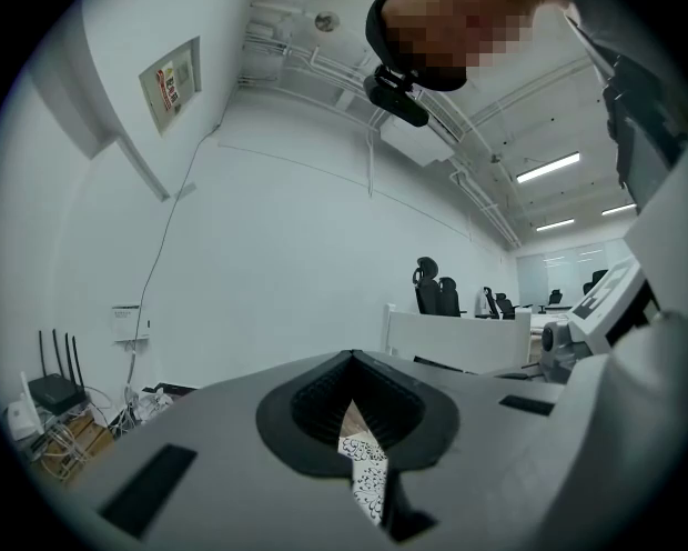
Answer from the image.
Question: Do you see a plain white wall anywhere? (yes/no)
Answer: Yes.

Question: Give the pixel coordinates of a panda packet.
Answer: I can't see the panda packet here.

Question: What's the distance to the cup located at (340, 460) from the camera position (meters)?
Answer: I can't spot any cup.

